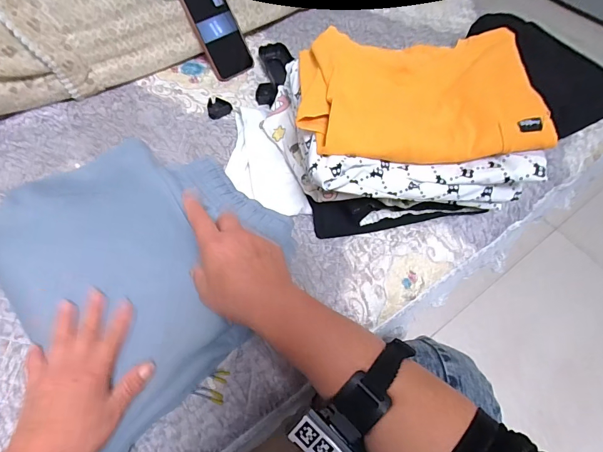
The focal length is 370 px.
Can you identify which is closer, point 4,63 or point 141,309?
point 141,309

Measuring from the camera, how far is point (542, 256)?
871 millimetres

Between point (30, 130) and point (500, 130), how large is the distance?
660 millimetres

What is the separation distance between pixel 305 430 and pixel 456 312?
2.113ft

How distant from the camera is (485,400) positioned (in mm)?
342

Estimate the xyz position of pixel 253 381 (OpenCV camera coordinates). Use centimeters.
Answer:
(-5.5, 17.5, 41.2)

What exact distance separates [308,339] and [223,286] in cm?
9.1

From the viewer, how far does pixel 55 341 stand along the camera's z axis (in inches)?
14.87

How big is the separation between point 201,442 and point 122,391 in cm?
11.1

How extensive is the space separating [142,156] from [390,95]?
0.307 m

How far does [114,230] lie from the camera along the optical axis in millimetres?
421

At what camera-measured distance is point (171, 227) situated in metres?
0.427

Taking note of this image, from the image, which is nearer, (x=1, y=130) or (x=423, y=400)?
(x=423, y=400)

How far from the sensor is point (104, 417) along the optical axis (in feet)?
1.071

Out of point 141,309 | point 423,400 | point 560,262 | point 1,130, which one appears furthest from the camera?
point 560,262

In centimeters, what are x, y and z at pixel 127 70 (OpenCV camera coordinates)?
(-28.5, -25.5, 61.0)

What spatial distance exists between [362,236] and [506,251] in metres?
0.266

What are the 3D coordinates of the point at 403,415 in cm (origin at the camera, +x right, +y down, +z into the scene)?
(7.5, 14.1, 27.5)

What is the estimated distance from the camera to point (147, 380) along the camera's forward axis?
363mm

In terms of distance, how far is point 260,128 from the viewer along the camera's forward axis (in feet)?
1.831

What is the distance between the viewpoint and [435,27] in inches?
28.56

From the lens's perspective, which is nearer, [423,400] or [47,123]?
[423,400]

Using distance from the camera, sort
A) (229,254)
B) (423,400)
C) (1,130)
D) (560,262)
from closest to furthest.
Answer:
(423,400)
(229,254)
(1,130)
(560,262)
